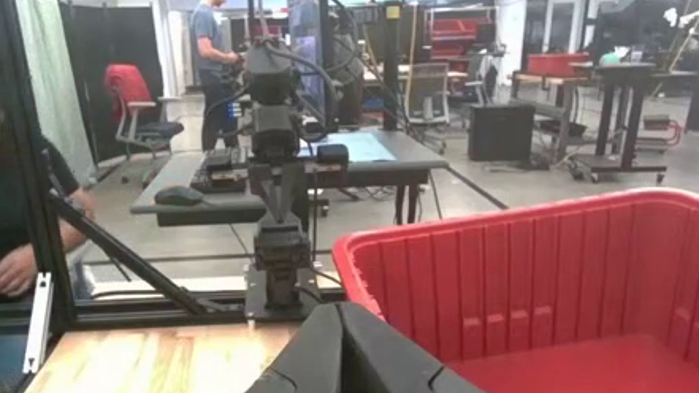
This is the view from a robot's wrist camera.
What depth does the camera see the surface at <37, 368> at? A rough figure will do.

68 cm

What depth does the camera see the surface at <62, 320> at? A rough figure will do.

76 cm

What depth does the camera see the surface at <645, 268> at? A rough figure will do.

70 cm

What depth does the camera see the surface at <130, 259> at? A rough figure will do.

75 cm

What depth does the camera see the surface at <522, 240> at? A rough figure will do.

66 cm

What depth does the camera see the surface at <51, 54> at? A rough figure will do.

422 cm

